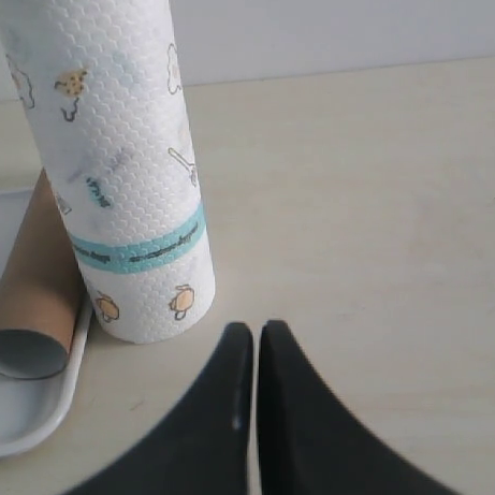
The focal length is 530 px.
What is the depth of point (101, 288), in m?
0.32
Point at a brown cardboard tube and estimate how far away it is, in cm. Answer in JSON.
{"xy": [24, 341], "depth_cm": 33.7}
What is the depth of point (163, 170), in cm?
27.7
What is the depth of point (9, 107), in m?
0.67
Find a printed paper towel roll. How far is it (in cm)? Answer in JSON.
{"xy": [91, 46], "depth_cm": 23.1}
